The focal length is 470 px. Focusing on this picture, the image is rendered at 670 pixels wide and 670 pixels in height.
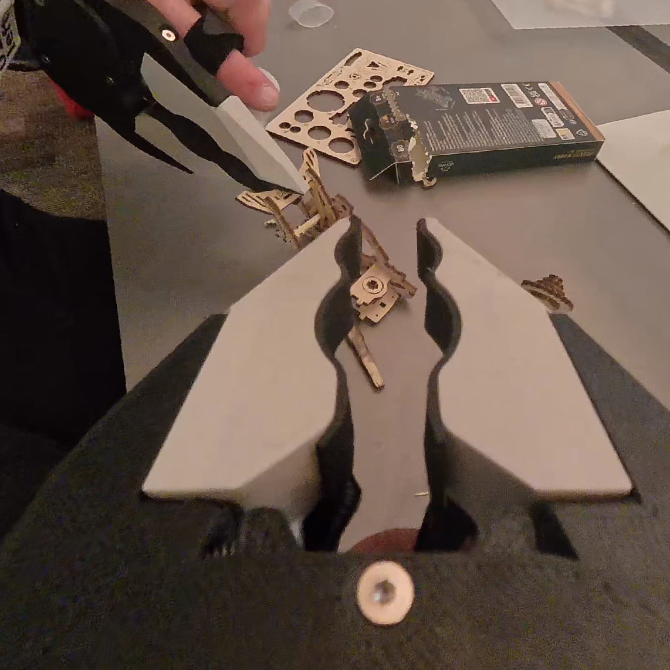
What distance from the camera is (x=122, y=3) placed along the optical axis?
0.683ft

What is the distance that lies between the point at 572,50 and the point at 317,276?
54.8 centimetres

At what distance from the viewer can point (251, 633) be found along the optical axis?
0.053 meters

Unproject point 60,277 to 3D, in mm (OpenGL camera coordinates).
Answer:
(-179, 44, -340)

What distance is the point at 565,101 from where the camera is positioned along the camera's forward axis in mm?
377

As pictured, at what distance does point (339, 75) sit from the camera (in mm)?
429

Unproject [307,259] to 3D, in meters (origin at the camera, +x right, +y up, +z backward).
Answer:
(-0.005, 0.019, -0.111)

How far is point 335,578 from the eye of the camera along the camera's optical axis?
0.055 m

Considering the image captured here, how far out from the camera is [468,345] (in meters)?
0.086

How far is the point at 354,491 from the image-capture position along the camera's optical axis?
0.250 m

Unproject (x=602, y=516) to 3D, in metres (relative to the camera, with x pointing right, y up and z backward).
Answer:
(0.035, -0.023, -0.061)

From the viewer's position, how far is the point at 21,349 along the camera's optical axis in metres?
0.307

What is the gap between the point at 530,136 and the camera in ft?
1.146
